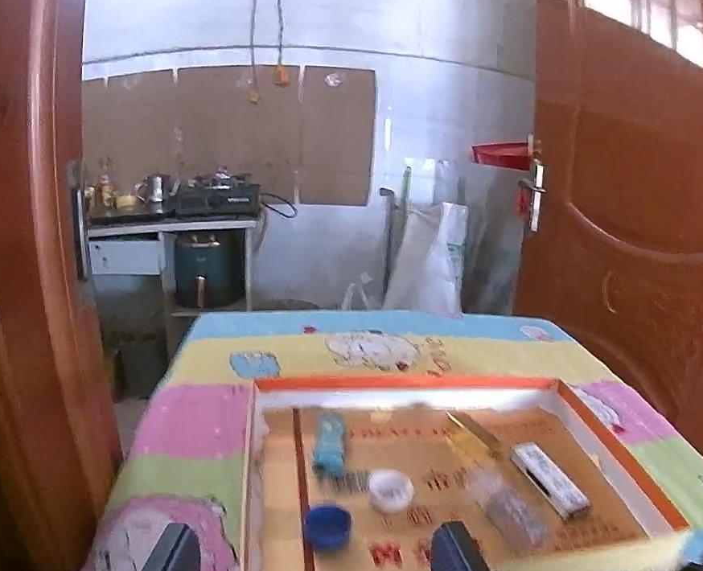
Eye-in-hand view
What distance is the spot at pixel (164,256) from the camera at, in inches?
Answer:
68.5 in
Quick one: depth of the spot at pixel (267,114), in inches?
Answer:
84.8 in
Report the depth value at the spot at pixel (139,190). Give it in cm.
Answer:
211.0 cm
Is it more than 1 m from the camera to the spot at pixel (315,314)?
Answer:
no
